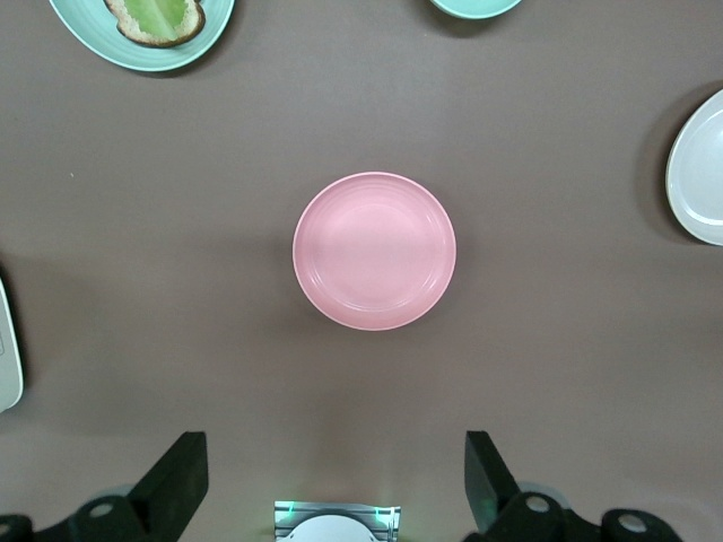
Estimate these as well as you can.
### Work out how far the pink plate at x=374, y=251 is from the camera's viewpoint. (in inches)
21.7 inches

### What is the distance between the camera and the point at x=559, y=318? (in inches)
23.0 inches

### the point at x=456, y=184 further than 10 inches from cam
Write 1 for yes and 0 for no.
1

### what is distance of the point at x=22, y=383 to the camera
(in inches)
23.1 inches

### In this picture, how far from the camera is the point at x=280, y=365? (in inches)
23.5 inches

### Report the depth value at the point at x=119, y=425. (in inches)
24.4 inches

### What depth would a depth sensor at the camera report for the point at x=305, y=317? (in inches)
22.8 inches

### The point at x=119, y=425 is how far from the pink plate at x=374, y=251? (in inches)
17.4 inches

